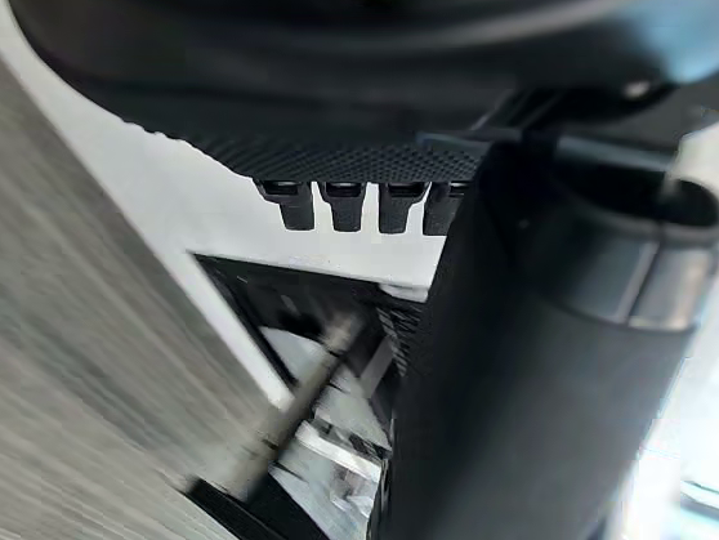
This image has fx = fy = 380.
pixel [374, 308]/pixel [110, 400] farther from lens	pixel [110, 400]
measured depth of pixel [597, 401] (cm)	5
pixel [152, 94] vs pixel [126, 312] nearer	pixel [152, 94]
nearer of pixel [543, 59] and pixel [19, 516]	pixel [543, 59]
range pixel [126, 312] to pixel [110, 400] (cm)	17
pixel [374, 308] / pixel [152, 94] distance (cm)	39
